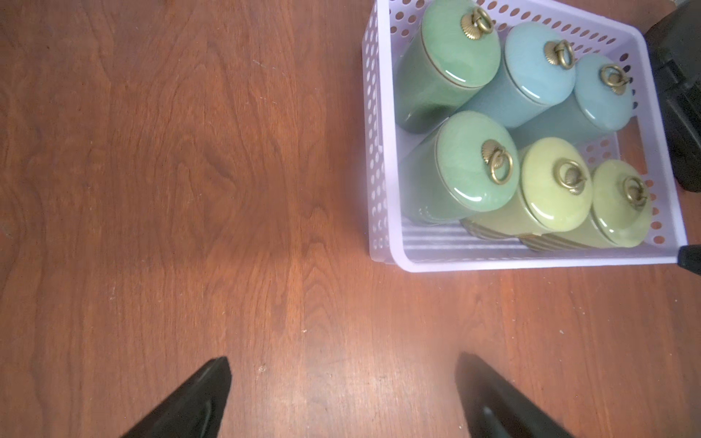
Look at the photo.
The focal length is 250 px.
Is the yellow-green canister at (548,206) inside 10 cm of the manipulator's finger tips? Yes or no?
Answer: No.
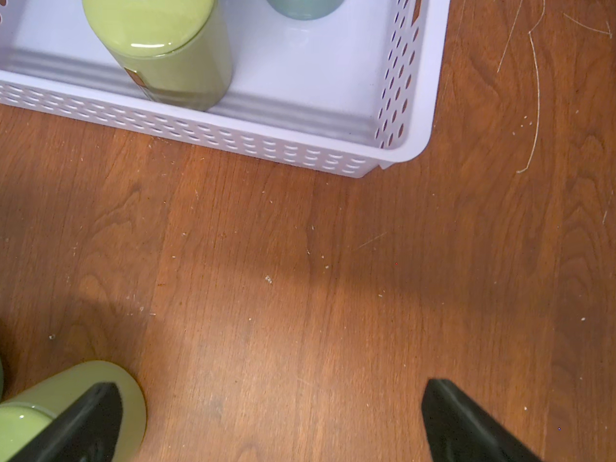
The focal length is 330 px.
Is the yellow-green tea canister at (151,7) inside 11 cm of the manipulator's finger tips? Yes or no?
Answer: No.
